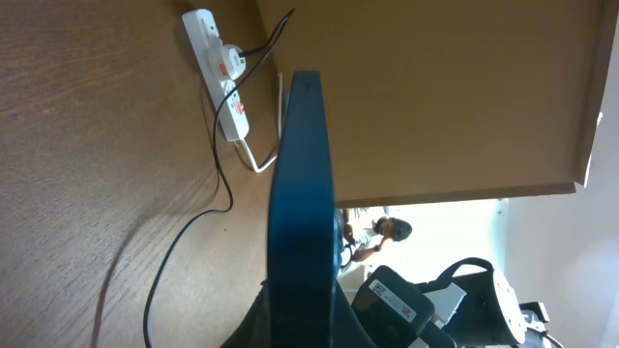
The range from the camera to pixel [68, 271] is 25.0 cm.
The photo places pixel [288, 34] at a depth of 83.2 cm.
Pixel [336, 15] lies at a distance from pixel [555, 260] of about 295.9 cm.
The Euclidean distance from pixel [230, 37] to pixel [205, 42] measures 15.7 cm.
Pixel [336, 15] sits 78.8 cm from the camera.
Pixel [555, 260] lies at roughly 263.5 cm from the camera.
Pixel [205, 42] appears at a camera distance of 46.9 cm.
